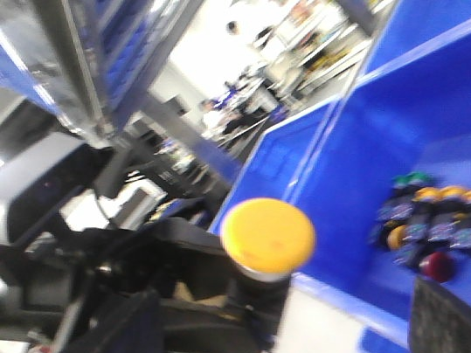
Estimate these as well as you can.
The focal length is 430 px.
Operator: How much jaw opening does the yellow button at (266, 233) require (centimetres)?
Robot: 3.9cm.
